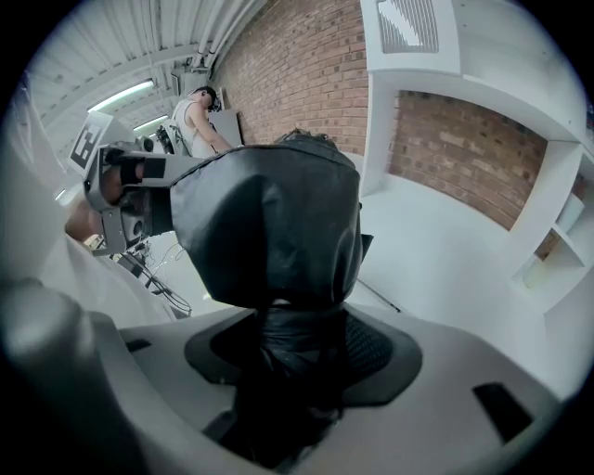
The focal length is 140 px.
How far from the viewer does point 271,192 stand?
0.223 ft

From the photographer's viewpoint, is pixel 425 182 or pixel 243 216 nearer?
pixel 243 216

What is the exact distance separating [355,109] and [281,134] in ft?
2.720

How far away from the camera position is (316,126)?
899mm

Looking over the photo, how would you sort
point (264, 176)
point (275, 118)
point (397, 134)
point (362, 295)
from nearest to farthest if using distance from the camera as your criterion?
point (264, 176), point (362, 295), point (397, 134), point (275, 118)

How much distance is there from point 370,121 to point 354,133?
1.339ft

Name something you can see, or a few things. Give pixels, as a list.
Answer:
- brick wall (305, 66)
- person (195, 115)

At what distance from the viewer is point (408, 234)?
39.4 centimetres

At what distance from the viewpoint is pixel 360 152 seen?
76.3 centimetres

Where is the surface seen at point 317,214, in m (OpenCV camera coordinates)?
(0.010, -0.012, 0.076)

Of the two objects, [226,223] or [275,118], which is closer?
[226,223]

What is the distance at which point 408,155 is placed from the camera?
55.7 cm

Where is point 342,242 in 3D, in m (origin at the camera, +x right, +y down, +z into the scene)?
(0.027, 0.004, 0.084)

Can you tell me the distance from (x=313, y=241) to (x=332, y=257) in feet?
0.051

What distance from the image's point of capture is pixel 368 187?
0.606 m

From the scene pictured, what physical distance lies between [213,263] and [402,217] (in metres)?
0.597

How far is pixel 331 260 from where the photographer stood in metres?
0.080

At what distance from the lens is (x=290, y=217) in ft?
0.235
